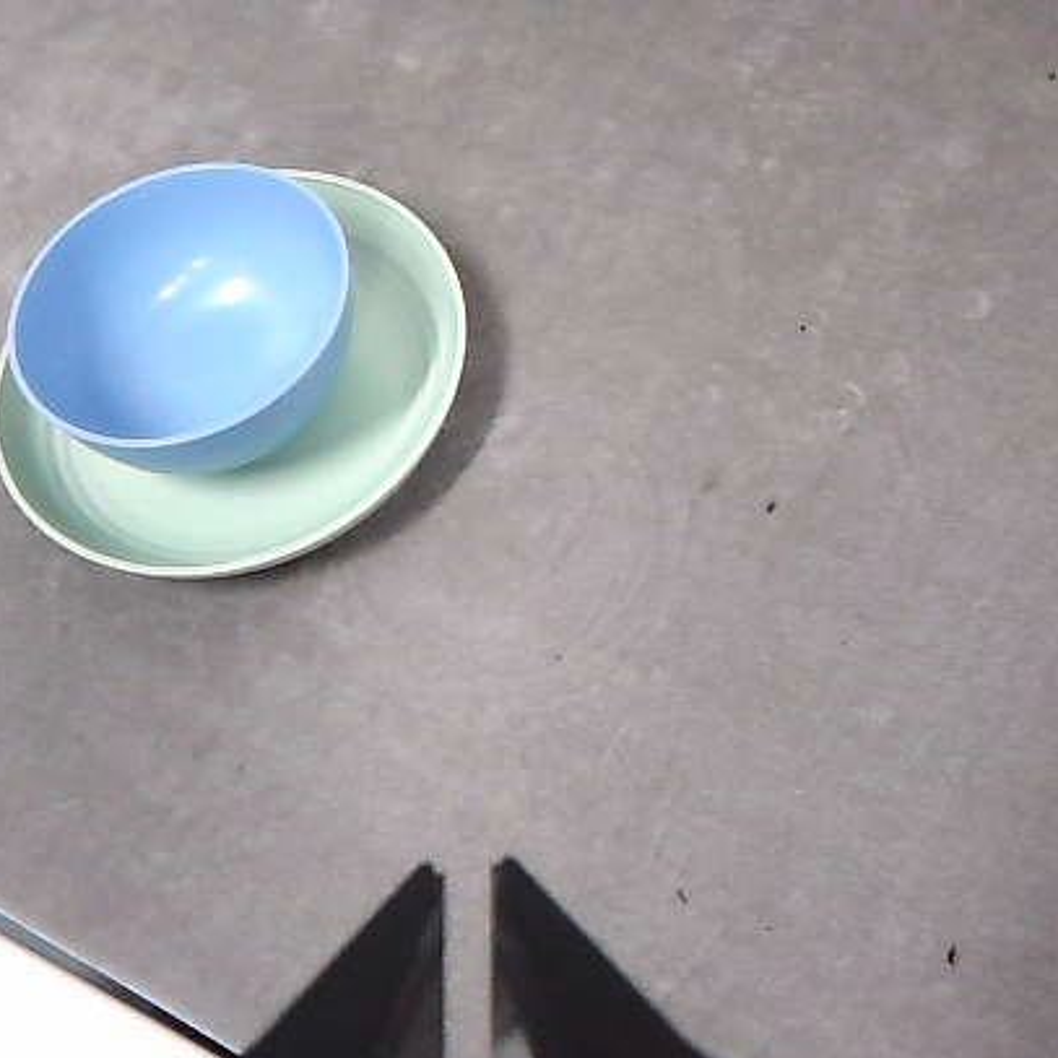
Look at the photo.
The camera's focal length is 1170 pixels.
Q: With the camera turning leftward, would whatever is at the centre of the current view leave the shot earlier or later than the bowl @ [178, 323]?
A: earlier
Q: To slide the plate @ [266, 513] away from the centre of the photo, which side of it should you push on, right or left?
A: right
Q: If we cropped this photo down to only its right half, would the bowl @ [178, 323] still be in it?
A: no
